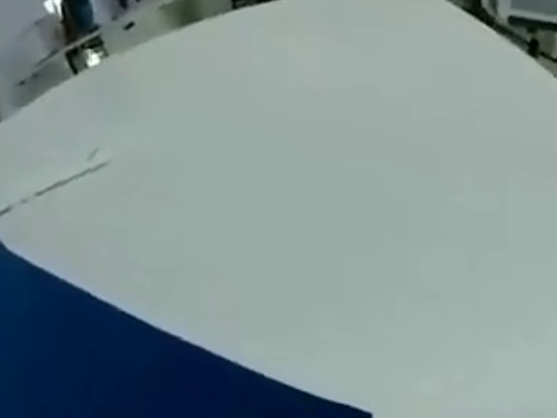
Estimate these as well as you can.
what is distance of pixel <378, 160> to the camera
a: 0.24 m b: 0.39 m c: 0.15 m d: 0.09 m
a: 0.24 m
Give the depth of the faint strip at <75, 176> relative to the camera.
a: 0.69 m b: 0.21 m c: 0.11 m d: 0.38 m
d: 0.38 m
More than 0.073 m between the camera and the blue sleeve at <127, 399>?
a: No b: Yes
b: Yes
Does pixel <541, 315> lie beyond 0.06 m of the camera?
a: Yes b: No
a: Yes
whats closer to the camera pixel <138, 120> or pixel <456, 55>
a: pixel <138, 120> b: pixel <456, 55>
b: pixel <456, 55>
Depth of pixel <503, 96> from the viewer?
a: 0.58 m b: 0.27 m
b: 0.27 m
